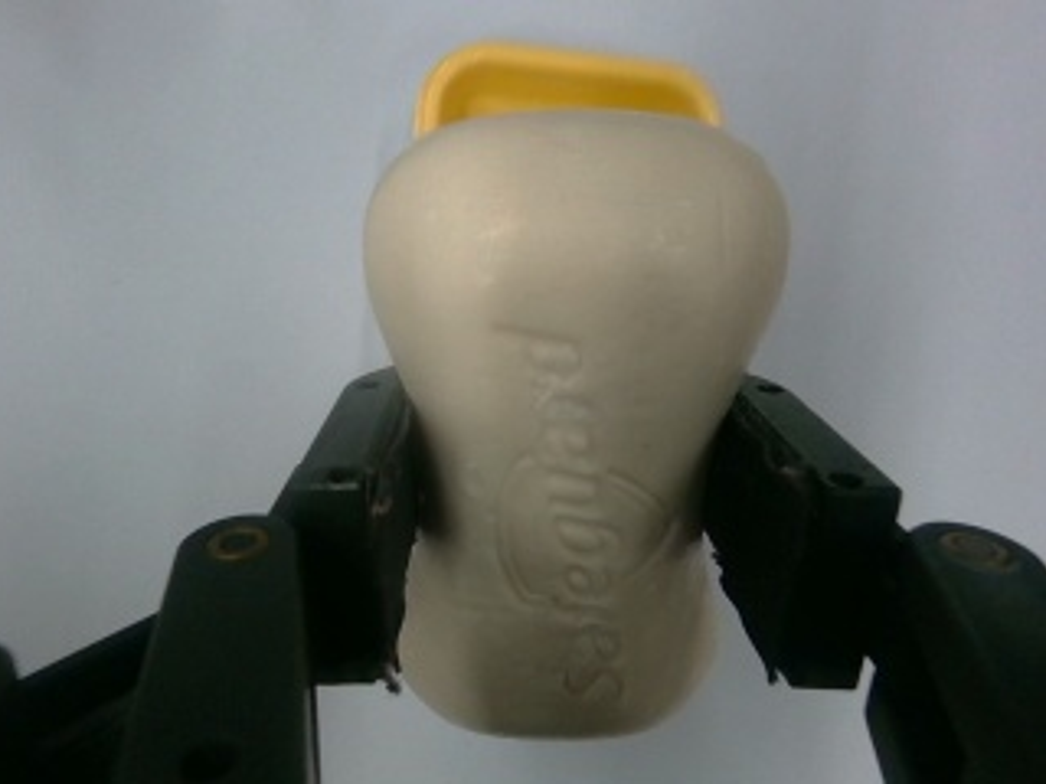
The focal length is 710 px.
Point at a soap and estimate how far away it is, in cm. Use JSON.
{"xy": [580, 230], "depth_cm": 6.4}
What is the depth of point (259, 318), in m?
0.24
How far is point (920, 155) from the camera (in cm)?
25.7
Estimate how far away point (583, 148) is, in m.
0.07
